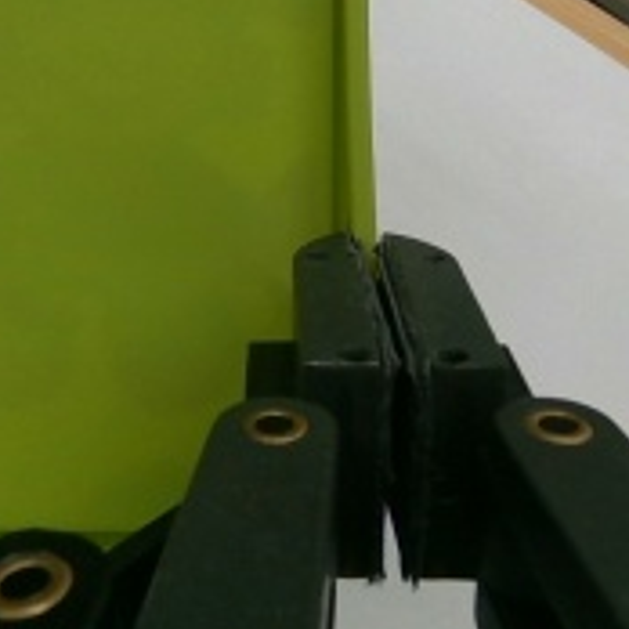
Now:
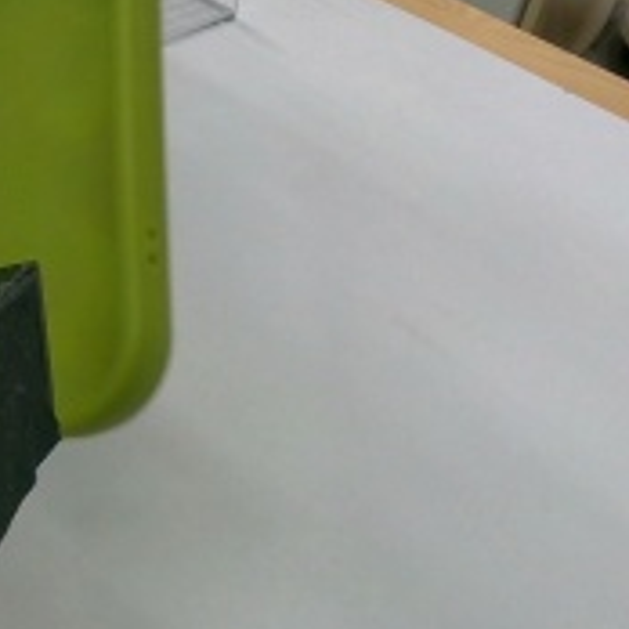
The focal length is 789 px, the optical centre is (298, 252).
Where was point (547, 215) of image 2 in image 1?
[484, 118]
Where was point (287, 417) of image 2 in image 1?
hidden
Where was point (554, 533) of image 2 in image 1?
hidden
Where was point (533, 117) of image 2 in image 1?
[474, 16]
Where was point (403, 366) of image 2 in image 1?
hidden
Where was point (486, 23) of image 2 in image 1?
out of view
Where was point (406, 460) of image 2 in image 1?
hidden
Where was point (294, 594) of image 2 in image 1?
hidden
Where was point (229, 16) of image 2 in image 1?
out of view
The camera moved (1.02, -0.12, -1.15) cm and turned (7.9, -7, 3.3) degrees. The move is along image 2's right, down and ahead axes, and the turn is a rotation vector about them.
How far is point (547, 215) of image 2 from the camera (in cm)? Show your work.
Match in image 1: (484, 118)
Lens distortion: small
Without the rotation = (484, 118) rotated by (-7.9, 7, -3.3) degrees = (581, 212)
Disparity in x = 581 - 547 = 34 px
Pixels from centre = 581 - 298 = 283 px
Depth = (focal length · move right - pixels from centre · move ahead) / disparity = (789 · 1.02 - 283 · (-1.15)) / 34 = (804.78 - (-325.45)) / 34 = 1130.23 / 34 = 33.2 cm
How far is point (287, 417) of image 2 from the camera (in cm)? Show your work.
Match in image 1: hidden, so can't triangulate
Estimated depth ≈ 24.0 cm
